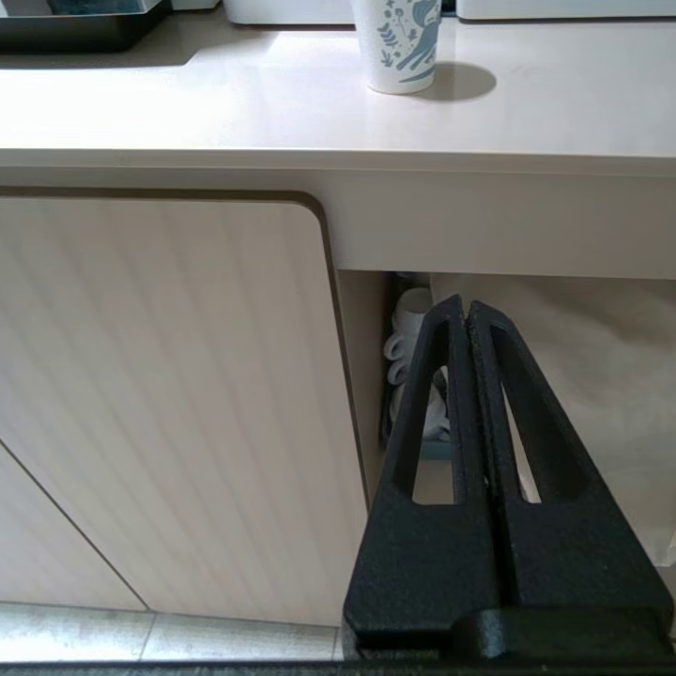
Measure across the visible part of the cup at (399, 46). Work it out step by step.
True size ~ 5.5 cm
Endpoints: (360, 46), (436, 46)
Size in pixels = 436 - 360 = 76 px
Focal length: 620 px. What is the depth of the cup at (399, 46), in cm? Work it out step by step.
Depth = focal length * true size / size in pixels = 620 * 5.5 / 76 = 44.9 cm
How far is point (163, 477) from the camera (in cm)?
70.9
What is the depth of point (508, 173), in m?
0.405
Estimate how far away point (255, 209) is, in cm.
43.4
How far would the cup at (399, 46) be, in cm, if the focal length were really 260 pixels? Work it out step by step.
Depth = focal length * true size / size in pixels = 260 * 5.5 / 76 = 18.8 cm
